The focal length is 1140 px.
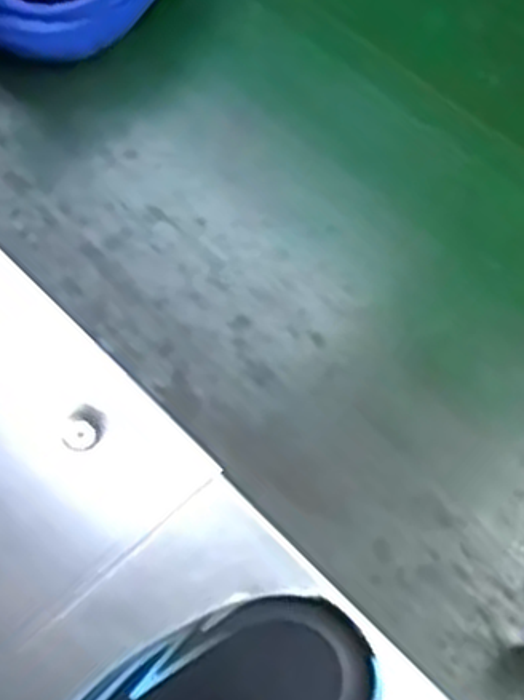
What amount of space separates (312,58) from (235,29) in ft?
0.169

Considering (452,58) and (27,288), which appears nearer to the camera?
(27,288)

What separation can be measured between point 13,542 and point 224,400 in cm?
10.9

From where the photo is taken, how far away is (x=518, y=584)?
1.563ft

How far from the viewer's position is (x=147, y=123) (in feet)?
2.039

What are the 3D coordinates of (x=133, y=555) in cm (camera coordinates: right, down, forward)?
(-5.2, 8.3, 46.9)

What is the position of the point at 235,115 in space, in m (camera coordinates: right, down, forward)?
(-0.014, -0.130, 0.624)

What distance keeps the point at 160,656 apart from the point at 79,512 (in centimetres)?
9.8

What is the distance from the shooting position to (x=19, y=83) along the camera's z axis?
2.106ft

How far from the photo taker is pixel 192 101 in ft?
2.077

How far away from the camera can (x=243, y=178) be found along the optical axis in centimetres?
60.0

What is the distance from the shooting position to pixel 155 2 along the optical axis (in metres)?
0.659

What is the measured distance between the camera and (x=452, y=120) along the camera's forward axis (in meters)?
0.612

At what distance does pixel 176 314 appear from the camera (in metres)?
0.538

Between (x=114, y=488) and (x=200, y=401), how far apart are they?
0.059 m

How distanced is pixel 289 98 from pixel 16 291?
0.194 metres

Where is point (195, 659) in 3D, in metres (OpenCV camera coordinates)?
(-0.022, 0.104, 0.392)

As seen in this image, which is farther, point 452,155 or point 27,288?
point 452,155

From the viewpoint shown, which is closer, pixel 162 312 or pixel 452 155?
pixel 162 312

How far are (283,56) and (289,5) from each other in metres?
0.039

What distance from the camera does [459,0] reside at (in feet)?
2.104
